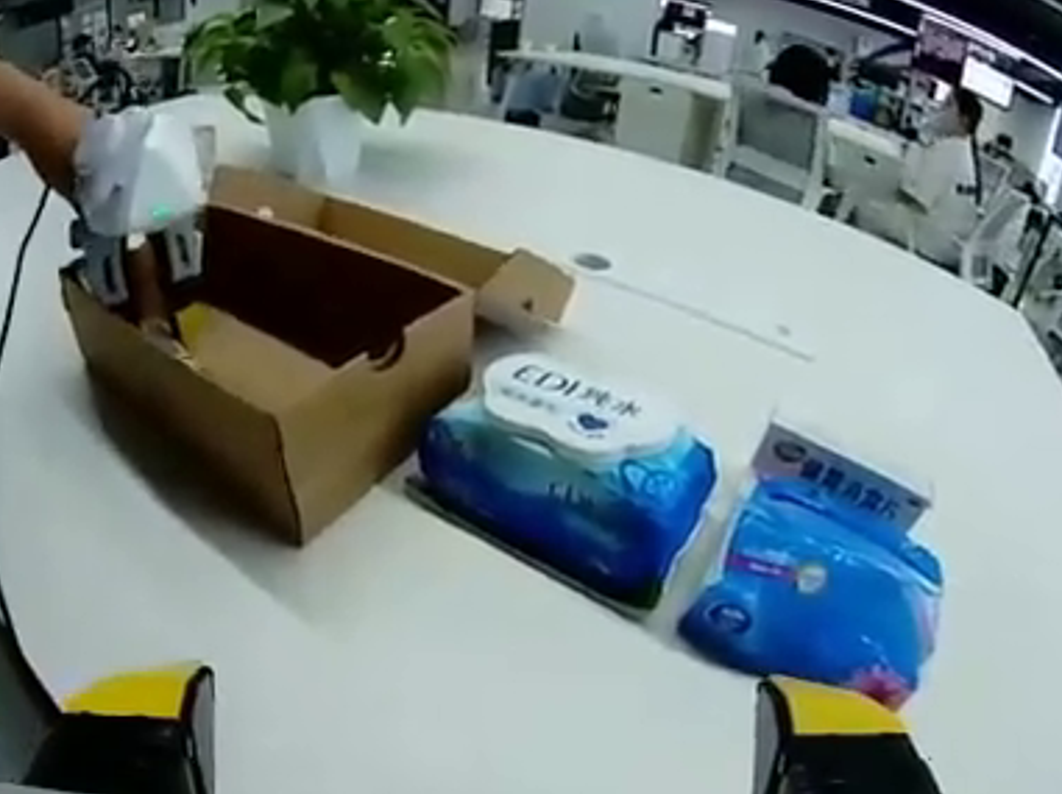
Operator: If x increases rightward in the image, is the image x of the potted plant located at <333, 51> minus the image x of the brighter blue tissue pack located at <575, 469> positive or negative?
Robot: Negative.
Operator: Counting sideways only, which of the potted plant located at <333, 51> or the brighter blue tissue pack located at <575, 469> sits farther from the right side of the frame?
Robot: The potted plant.
